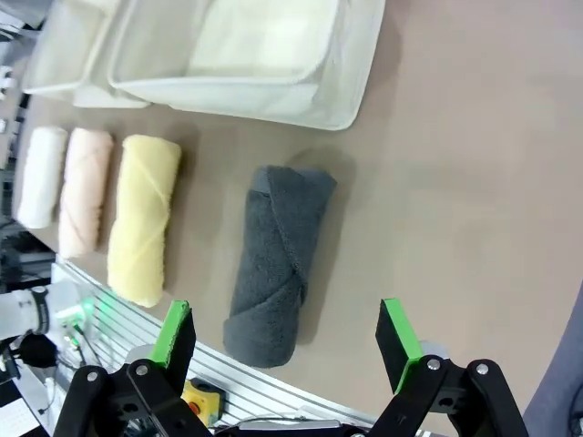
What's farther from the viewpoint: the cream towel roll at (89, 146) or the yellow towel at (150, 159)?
Farther: the cream towel roll
